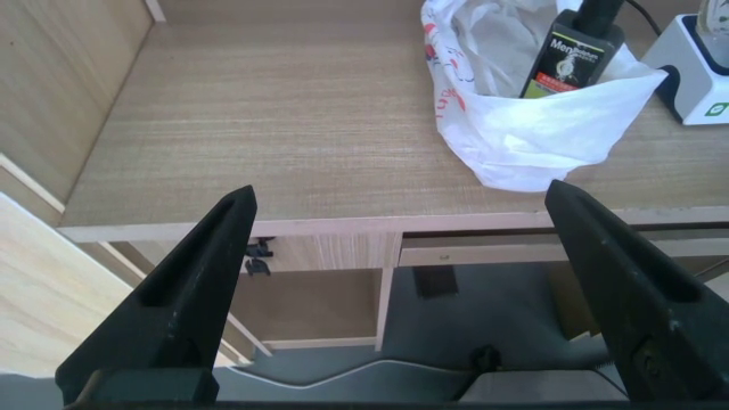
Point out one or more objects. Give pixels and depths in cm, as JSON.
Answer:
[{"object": "bag", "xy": [535, 130], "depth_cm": 30.3}, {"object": "pump bottle", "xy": [570, 57], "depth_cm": 35.5}]

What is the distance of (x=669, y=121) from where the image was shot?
425mm

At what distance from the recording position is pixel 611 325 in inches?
3.74

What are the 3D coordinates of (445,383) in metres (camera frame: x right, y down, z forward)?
(0.189, 0.411, 0.910)

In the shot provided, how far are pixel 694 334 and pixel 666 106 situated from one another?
0.474 meters

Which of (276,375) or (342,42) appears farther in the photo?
(276,375)

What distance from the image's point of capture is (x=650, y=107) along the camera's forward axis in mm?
435

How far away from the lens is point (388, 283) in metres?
0.558

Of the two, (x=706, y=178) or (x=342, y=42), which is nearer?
(x=706, y=178)

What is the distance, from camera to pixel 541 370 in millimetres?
928

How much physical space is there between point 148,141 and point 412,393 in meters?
0.796

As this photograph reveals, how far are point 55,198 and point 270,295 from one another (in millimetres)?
598

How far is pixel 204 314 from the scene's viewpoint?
8.9 cm

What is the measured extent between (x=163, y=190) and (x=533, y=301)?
3.161 feet

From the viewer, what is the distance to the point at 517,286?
1.043m

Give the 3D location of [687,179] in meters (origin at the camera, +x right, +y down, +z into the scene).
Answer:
(0.324, -0.035, 0.381)

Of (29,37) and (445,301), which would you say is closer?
(29,37)

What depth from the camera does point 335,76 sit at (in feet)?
1.460
